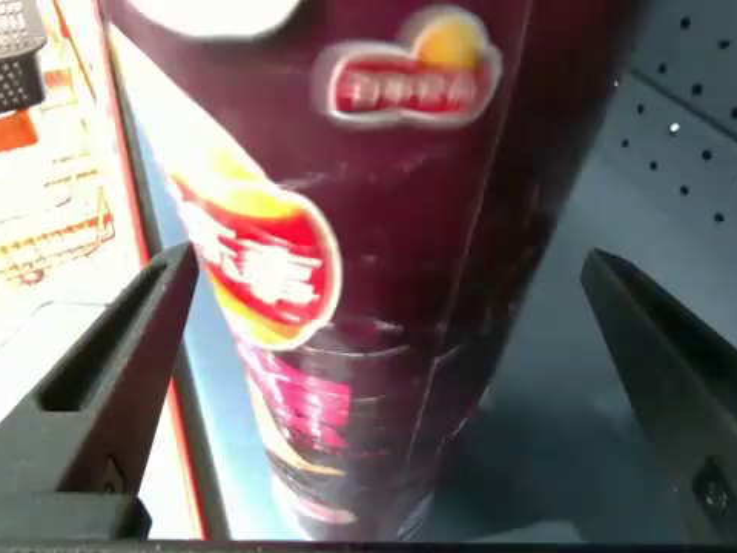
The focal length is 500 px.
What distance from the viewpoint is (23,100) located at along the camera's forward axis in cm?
58.6

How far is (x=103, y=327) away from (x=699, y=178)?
29.4cm

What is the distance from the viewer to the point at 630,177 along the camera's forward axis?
31.2 centimetres

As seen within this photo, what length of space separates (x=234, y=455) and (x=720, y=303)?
265 millimetres

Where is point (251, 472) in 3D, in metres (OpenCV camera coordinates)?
(-0.051, 0.085, 0.219)

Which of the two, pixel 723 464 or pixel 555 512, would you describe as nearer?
pixel 723 464

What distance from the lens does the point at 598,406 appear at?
247 mm

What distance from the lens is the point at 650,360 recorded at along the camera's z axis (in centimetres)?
9.7

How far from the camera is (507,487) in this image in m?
0.222

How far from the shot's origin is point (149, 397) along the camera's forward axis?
0.312ft

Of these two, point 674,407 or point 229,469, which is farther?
point 229,469

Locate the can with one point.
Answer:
(361, 307)

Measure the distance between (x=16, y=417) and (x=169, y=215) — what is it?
0.847 ft

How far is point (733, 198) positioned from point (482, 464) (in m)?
0.184

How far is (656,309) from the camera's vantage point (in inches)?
3.87

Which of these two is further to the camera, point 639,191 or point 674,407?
point 639,191

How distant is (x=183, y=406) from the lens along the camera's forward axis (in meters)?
0.237

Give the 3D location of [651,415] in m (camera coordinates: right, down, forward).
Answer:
(0.054, 0.026, 0.097)
